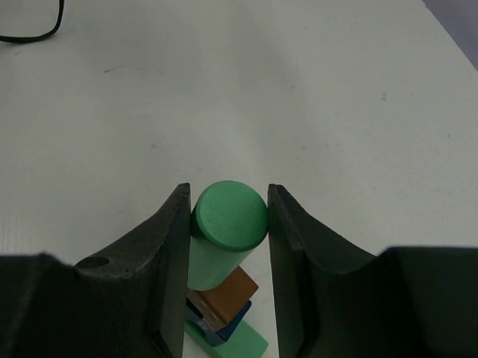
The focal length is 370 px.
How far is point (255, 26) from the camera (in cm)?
49.2
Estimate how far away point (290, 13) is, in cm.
53.7
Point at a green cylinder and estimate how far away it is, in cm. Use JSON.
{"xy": [230, 217], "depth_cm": 11.8}
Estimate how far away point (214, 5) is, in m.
0.491
